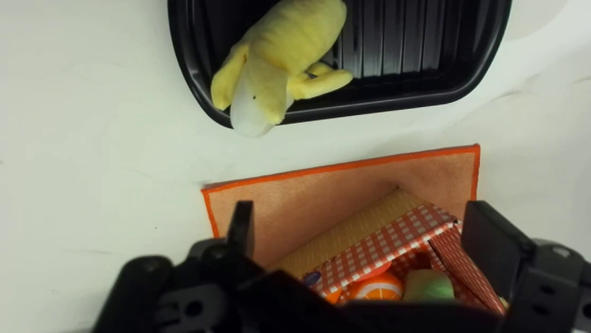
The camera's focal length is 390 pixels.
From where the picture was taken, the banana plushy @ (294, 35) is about 26.3 cm away.
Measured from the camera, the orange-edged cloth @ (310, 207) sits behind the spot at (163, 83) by 7.2 cm.
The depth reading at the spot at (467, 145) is 39.0 cm.
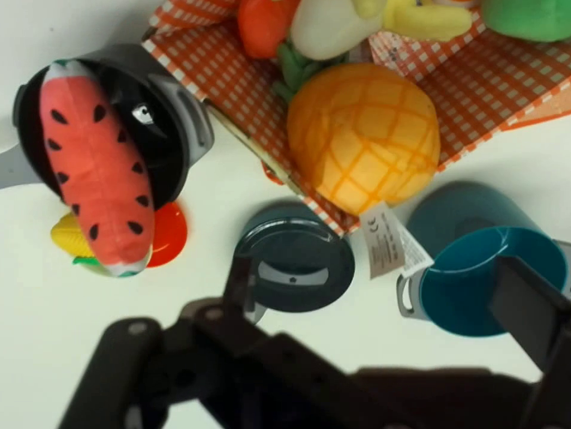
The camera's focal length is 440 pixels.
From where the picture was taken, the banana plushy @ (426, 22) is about 23.0 cm away.
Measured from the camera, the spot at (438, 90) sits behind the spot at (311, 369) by 22.8 cm.
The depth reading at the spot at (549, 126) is 36.2 cm.
